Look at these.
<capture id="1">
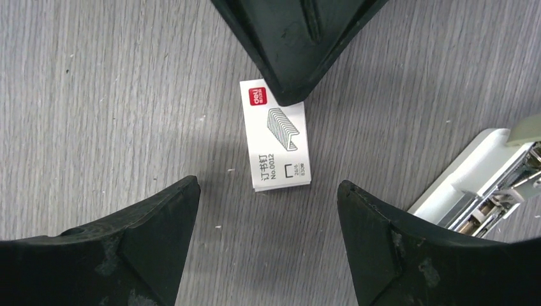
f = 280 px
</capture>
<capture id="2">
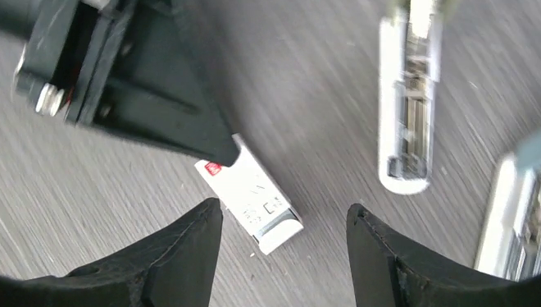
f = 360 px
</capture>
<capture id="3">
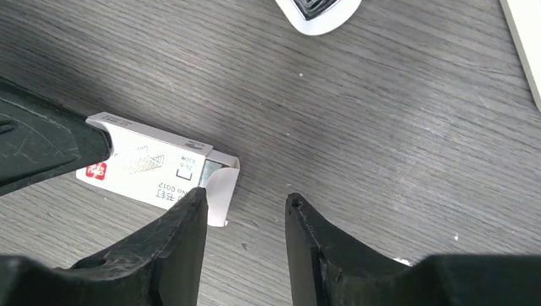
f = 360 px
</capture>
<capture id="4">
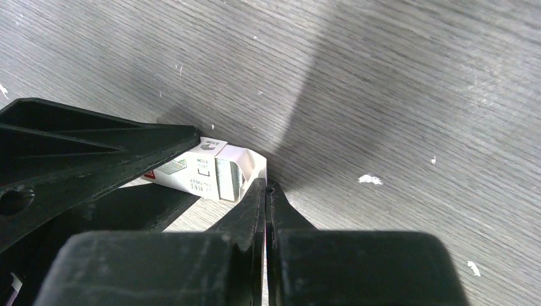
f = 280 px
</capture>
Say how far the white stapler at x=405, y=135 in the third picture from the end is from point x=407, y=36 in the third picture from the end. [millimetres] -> 54 millimeters
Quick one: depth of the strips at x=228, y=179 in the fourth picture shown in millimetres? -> 143 millimeters
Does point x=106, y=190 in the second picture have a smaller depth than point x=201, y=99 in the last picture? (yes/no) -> no
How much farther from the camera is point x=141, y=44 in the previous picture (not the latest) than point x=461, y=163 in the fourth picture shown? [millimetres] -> 53 millimeters
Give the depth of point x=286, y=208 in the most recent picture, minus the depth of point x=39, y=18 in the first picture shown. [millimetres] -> -41 millimeters
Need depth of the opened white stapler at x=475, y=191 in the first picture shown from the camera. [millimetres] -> 139 millimeters
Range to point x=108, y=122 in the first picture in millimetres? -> 150 millimeters
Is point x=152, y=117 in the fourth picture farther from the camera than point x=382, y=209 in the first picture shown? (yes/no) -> yes
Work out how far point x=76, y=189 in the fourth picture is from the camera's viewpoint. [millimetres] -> 102 millimeters
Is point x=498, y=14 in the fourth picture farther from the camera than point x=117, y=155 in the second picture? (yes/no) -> no
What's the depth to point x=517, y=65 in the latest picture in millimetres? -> 84 millimeters
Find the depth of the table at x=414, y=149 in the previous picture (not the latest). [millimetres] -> 155 millimeters
